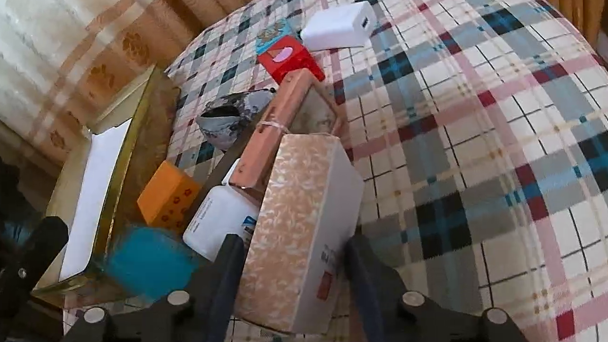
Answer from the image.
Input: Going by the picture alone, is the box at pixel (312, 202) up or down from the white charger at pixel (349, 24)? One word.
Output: down
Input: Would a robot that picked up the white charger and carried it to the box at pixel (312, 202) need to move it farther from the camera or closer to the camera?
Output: closer
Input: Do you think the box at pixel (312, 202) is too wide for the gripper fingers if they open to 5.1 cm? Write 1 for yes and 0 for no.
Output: 0
